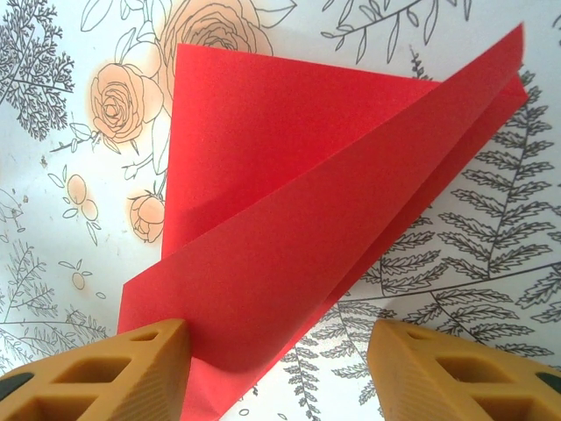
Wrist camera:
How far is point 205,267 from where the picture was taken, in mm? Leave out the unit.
90

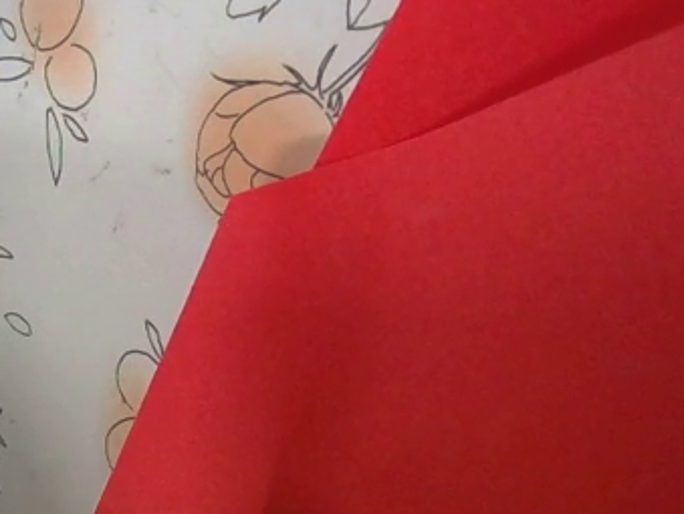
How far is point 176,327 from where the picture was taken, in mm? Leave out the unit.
91

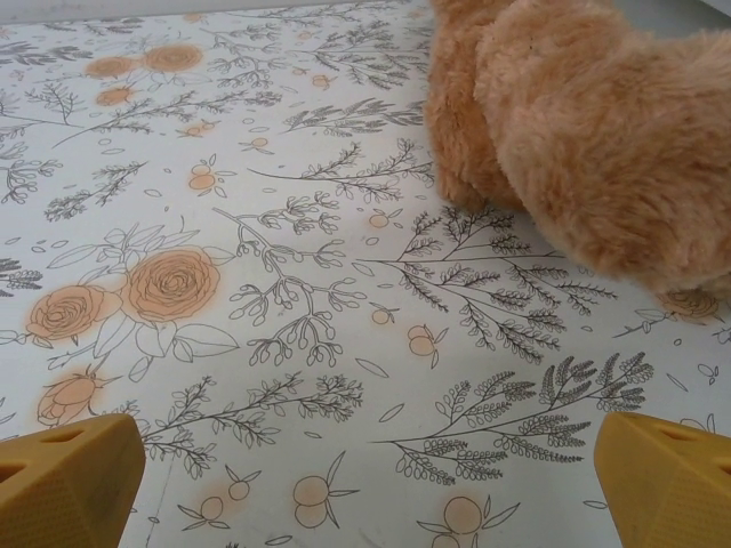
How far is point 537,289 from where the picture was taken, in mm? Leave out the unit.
195

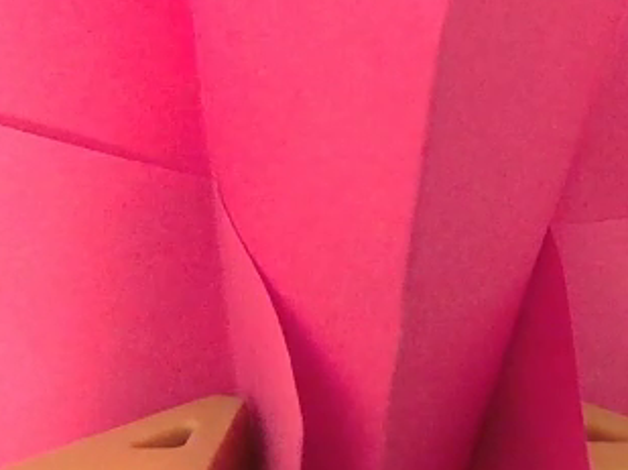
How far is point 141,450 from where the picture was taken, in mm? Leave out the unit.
82

